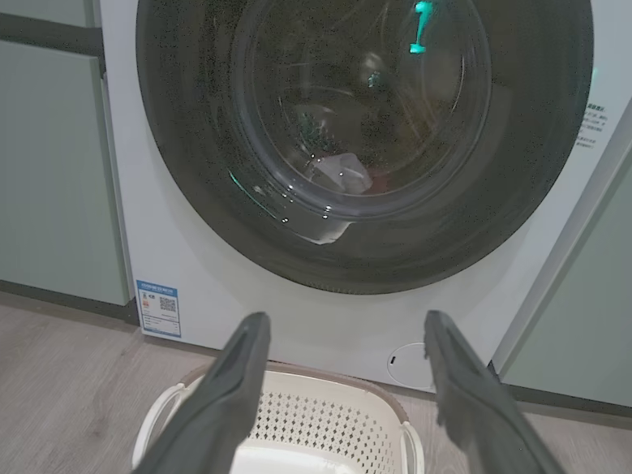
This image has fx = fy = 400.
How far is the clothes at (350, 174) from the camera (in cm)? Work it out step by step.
True size: about 6.7 cm
Edges: (329, 156), (367, 189)
Size in pixels = sqrt((367 - 329)^2 + (189 - 156)^2) = 50 px
Depth = focal length * true size / size in pixels = 400 * 6.7 / 50 = 53.6 cm
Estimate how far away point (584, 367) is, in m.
0.67
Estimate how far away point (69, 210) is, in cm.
58.2
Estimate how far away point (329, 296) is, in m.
0.62
